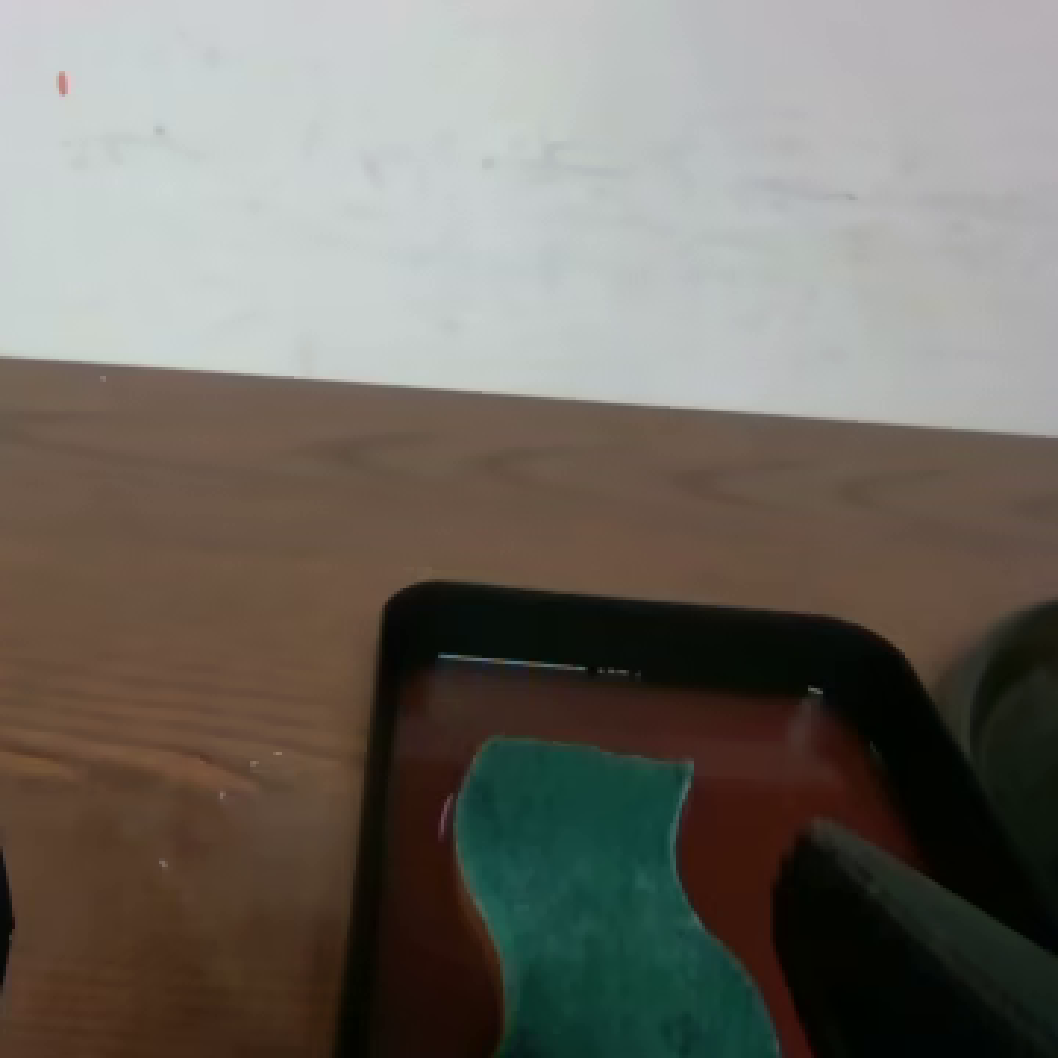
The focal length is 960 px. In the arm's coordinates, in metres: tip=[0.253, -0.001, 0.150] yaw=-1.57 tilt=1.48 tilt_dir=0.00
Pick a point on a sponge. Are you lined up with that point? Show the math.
Sponge: pixel (592, 912)
Spot straight below the gripper: below the picture
Gap right in the picture ≈ 0.063 m
Gap up in the picture ≈ 0.099 m
Picture right, in the arm's axes = (cos(yaw), sin(yaw)) = (cos(-1.57), sin(-1.57)) = (0.001, -1.000)
Picture up, in the arm's axes = (-sin(yaw), cos(yaw)) = (1.000, 0.001)
Move = gap right × picture right + gap up × picture up = 0.063 × (0.001, -1.000) + 0.099 × (1.000, 0.001) = (0.099, -0.063) m
New position = tip + move = (0.253, -0.001) + (0.099, -0.063) = (0.352, -0.064) m
Length of the move = √(0.099² + (-0.063)²) = 0.117 m
Lined up (within 0.02 m)? 0.117 ≥ 0.02, so no
